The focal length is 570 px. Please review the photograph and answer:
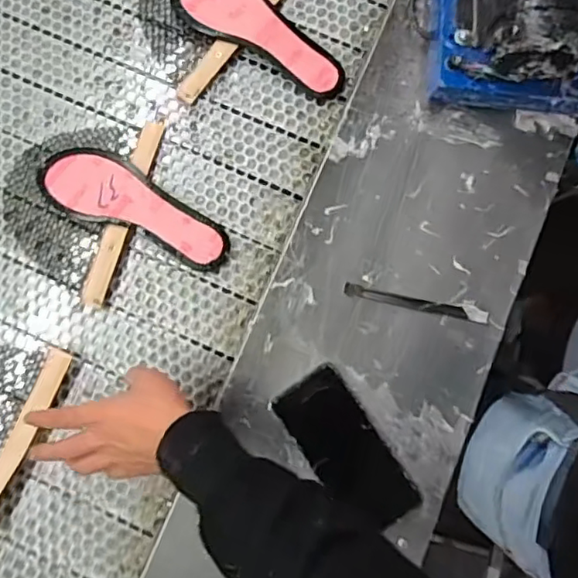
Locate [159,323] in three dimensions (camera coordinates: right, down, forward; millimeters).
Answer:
(-146, 35, 647)

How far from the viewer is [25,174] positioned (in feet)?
2.112

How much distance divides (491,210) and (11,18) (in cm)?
61.4

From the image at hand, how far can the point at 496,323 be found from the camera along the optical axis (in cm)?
63.5

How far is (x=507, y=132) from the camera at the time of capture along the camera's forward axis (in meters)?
0.643

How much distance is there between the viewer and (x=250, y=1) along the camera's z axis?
635 millimetres

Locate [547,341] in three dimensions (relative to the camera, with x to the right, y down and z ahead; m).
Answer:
(0.566, 0.104, 1.328)

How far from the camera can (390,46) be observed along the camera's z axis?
0.640m

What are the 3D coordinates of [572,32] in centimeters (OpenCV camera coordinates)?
(24.8, -22.7, 49.0)

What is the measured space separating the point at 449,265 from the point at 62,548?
50.4 centimetres

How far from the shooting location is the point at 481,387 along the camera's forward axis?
2.084 feet

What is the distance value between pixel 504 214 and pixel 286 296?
25.8 cm

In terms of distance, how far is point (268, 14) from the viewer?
63.9 centimetres

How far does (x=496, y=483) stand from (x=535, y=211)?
0.928 ft

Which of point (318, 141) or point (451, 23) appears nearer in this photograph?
point (451, 23)

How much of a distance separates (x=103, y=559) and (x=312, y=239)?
0.394 metres

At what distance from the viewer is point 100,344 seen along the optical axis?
64.5 cm

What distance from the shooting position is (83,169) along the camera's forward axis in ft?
2.050

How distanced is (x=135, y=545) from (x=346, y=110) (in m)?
0.514
